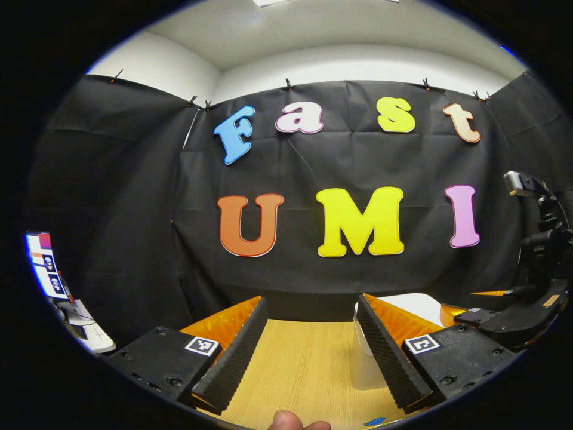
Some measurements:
Determine whether the spot at pixel x=353, y=190 or the spot at pixel x=205, y=325 is closer to the camera.
A: the spot at pixel x=353, y=190
B: the spot at pixel x=205, y=325
=> B
depth of the spot at pixel x=151, y=196
A: 29.9 cm
B: 13.7 cm
C: 65.0 cm
=> C
I'm wondering how far the spot at pixel x=205, y=325 is from the spot at pixel x=151, y=196.
A: 47.2 cm
B: 17.3 cm
C: 28.5 cm
D: 78.0 cm
=> D
Let me know the depth of the spot at pixel x=216, y=258.
A: 46.3 cm
B: 73.9 cm
=> B
What is the distance between the camera and the spot at pixel x=353, y=166?
A: 47.6 cm
B: 66.7 cm
C: 93.7 cm
=> B
